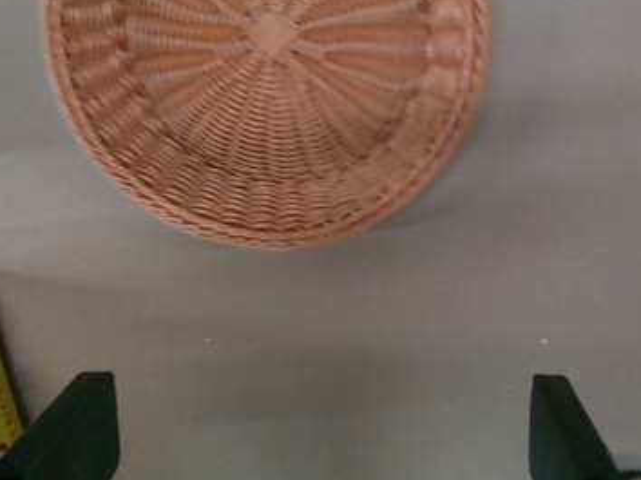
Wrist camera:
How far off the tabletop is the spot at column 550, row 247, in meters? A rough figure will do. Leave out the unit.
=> 0.00
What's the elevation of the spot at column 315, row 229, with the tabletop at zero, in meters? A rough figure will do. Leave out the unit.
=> 0.05
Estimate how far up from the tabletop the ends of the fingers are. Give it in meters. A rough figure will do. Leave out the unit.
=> 0.37
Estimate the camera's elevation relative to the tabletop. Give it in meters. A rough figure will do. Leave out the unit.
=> 0.51
